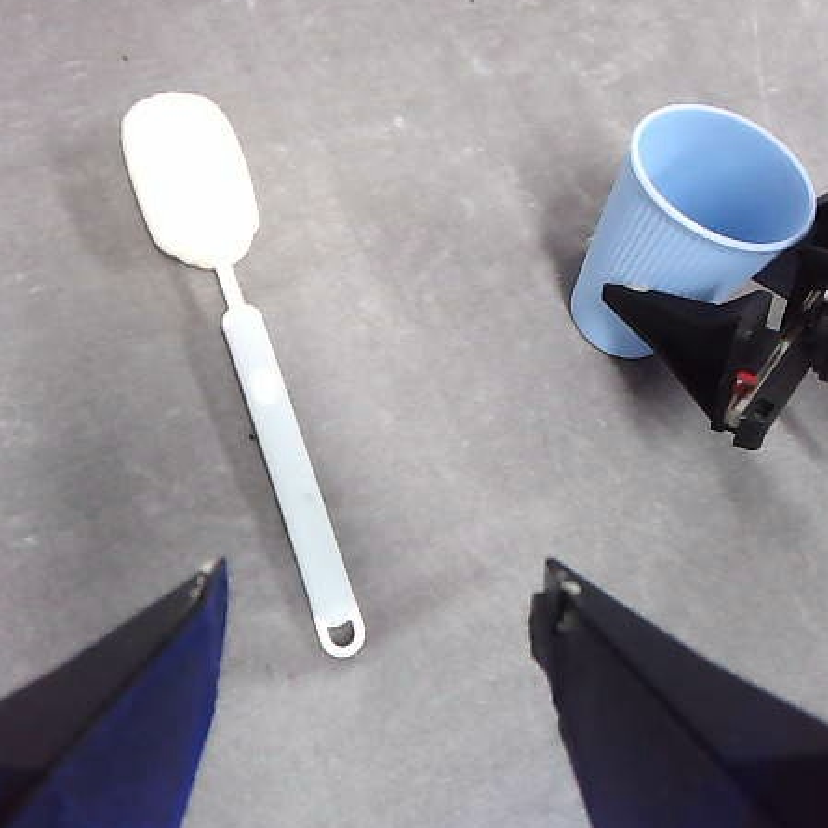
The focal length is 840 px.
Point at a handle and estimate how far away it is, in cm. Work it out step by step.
Location: (298, 492)
Edges: (239, 303), (348, 655)
Size in pixels = sqrt((348 - 239)^2 + (655 - 303)^2) = 368 px
Real size ≈ 16.8 cm
Depth = focal length * real size / size in pixels = 840 * 16.8 / 368 = 38.3 cm
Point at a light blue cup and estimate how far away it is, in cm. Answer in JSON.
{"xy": [711, 196], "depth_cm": 40.9}
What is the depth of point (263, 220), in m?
0.447
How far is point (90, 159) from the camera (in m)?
0.443
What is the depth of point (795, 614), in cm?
40.2
